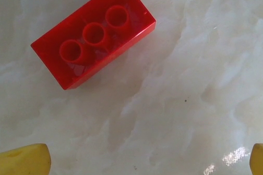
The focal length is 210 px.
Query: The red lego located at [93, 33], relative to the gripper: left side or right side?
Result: left
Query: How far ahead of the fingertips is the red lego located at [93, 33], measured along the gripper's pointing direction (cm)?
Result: 4.8
